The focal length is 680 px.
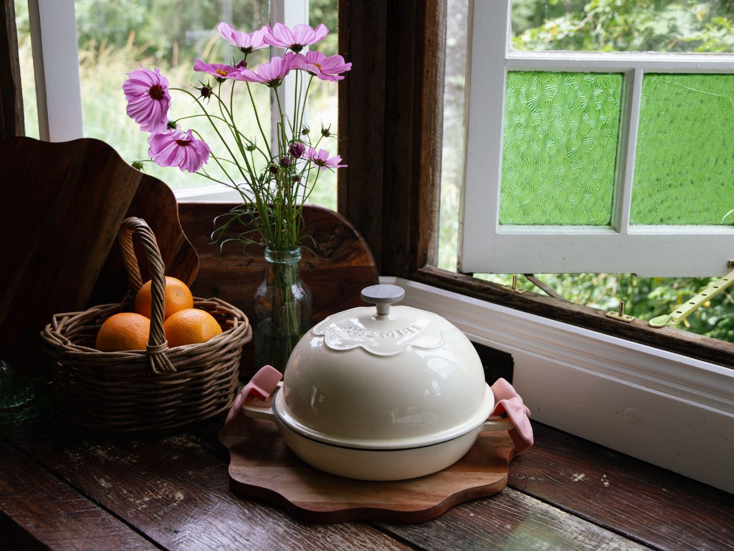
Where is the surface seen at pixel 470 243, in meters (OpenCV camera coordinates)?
(0.18, -0.06, 1.20)

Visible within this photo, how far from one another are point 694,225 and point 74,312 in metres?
1.04

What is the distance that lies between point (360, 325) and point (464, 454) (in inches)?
9.3

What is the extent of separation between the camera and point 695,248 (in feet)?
3.67

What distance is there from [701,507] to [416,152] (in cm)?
73

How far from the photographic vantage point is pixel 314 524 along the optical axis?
2.80 feet

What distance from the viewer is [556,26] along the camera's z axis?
150 centimetres

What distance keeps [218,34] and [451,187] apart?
1.37 m

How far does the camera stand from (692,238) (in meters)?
1.12

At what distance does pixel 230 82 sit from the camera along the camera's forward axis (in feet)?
8.29

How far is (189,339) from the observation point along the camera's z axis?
1.01 m

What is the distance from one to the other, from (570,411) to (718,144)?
19.2 inches

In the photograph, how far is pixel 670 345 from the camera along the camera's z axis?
3.33 ft

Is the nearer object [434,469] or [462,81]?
[434,469]

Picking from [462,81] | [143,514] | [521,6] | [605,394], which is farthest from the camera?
[462,81]

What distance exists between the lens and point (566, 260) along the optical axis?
116 centimetres

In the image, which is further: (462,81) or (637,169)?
(462,81)

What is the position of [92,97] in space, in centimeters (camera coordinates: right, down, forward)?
(-89, -58, 220)

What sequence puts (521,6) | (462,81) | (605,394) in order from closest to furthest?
(605,394)
(521,6)
(462,81)

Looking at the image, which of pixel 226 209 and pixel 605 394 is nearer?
pixel 605 394

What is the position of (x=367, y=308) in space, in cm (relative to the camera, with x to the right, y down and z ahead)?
(0, 5, 99)

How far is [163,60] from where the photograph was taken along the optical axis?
2484mm

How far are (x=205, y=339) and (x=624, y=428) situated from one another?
655 mm
